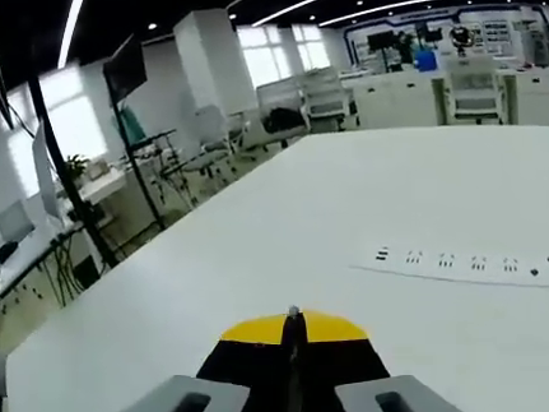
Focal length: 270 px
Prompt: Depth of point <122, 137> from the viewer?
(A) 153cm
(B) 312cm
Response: (A)

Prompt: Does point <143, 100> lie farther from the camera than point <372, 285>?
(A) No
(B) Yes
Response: (B)

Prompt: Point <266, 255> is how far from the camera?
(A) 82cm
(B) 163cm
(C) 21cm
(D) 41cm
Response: (D)

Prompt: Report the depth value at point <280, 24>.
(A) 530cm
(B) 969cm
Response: (A)

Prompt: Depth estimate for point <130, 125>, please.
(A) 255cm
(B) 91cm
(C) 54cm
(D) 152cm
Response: (D)

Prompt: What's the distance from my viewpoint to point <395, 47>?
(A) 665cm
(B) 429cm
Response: (B)

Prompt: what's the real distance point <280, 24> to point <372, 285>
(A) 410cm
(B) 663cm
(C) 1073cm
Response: (B)

